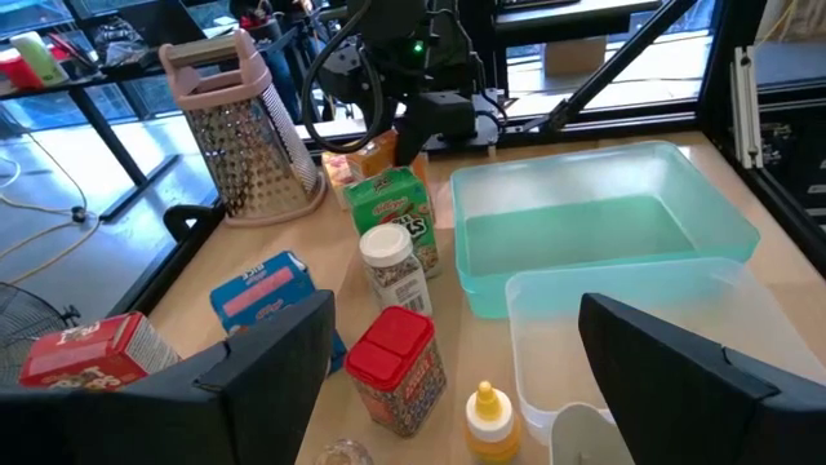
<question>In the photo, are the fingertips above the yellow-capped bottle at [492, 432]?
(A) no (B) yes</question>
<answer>B</answer>
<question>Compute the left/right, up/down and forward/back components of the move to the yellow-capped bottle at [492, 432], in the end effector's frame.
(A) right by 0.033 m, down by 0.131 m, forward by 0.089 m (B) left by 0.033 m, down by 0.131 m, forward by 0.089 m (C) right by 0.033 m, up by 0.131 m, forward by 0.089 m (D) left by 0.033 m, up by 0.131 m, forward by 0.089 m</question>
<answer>A</answer>
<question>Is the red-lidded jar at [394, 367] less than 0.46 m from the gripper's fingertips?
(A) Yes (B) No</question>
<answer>A</answer>
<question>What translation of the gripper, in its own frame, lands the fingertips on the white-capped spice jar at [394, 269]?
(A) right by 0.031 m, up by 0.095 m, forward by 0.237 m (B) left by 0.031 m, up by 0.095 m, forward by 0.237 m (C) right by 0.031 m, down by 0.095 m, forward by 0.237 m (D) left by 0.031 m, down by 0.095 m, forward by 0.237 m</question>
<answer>D</answer>
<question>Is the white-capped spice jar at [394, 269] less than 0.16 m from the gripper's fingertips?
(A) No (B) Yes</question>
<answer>A</answer>
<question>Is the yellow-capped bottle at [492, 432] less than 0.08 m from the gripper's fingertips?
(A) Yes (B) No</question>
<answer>B</answer>
